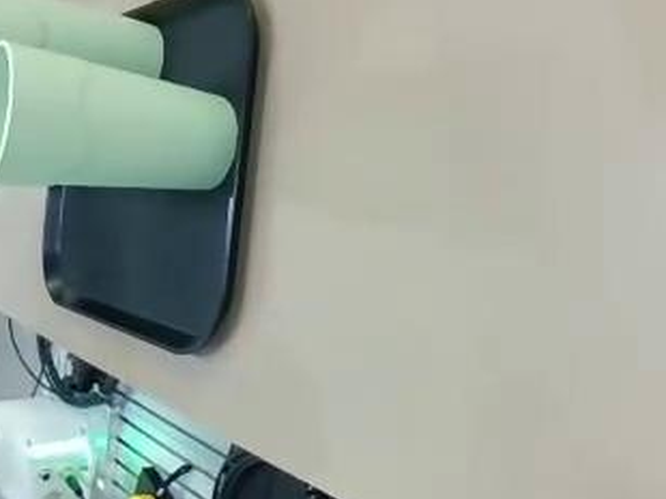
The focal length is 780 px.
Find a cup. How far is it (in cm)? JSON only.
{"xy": [61, 119], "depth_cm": 42.2}
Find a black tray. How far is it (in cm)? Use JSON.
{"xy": [138, 259], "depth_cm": 61.9}
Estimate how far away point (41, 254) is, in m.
0.81
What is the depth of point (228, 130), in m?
0.50
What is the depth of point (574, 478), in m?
0.30
